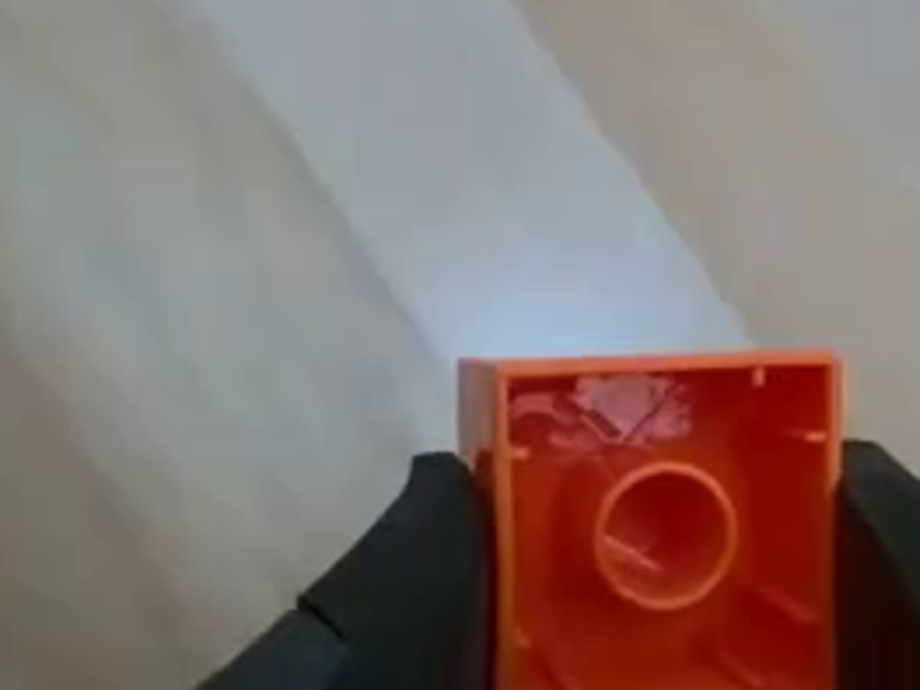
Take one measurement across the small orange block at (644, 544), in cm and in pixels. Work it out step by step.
Actual size ≈ 2.7 cm
Endpoints: (494, 549), (830, 540)
Size in the image = √((830 - 494)² + (549 - 540)²) = 336 px
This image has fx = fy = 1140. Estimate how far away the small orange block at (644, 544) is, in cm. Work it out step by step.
Depth = focal length × actual size / size in the image = 1140 × 2.7 / 336 = 9.2 cm
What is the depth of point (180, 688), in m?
0.163
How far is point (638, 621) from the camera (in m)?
0.096
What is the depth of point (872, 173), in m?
0.187
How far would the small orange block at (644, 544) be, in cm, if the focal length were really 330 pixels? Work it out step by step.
Depth = focal length × actual size / size in the image = 330 × 2.7 / 336 = 2.7 cm
